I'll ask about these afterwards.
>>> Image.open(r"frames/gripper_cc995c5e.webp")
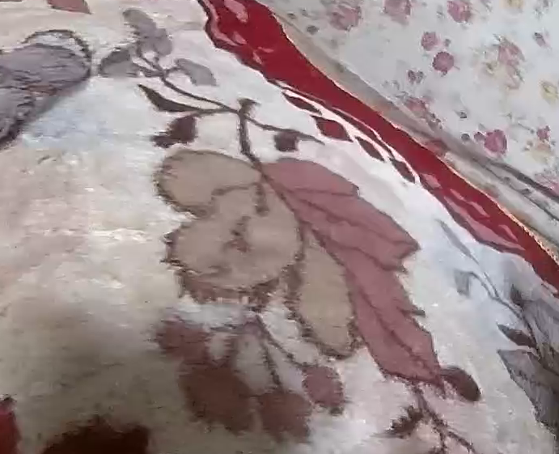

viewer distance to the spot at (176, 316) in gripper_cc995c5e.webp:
156 millimetres
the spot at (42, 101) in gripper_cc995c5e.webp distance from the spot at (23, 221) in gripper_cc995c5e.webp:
58 millimetres
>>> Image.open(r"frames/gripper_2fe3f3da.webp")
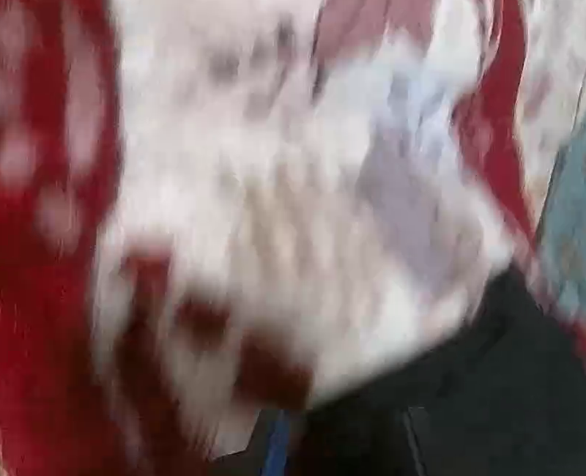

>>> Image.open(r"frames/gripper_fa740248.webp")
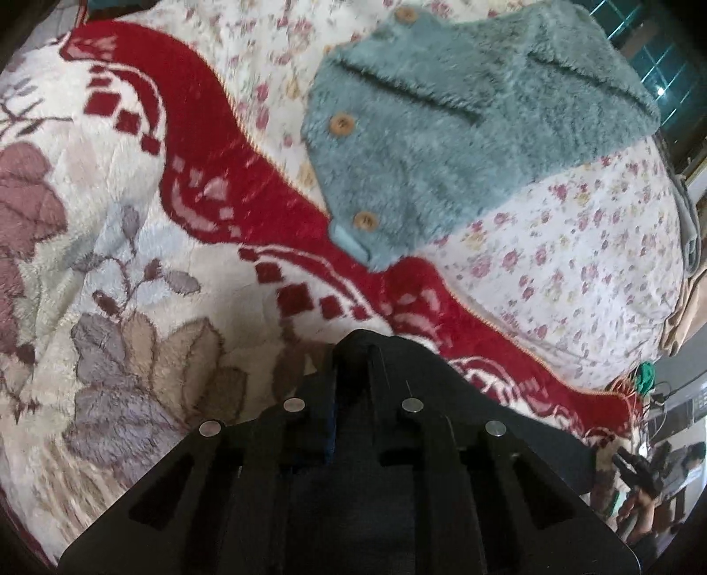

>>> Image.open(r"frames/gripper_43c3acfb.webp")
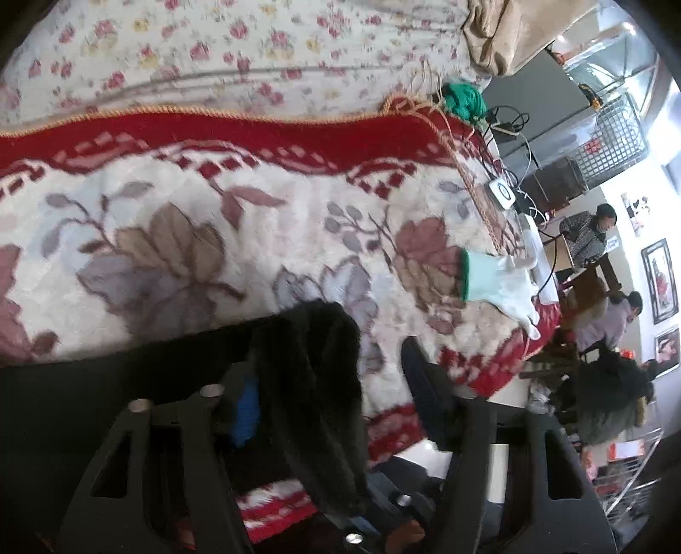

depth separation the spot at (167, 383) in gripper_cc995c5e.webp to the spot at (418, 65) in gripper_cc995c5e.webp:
300 millimetres
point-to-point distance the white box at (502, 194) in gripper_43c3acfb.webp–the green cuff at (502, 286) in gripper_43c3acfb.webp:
226 millimetres
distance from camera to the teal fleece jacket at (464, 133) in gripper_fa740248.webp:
254 millimetres
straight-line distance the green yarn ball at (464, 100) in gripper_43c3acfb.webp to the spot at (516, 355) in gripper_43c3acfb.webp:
556 millimetres
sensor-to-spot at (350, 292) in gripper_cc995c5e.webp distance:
209 millimetres
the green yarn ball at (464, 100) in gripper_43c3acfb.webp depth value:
460 millimetres
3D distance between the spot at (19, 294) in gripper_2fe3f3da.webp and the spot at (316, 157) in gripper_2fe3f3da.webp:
149 millimetres
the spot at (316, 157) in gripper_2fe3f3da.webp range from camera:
221 millimetres
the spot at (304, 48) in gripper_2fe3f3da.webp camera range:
218 millimetres
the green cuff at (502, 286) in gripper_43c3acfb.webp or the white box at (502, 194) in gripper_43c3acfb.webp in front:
the green cuff
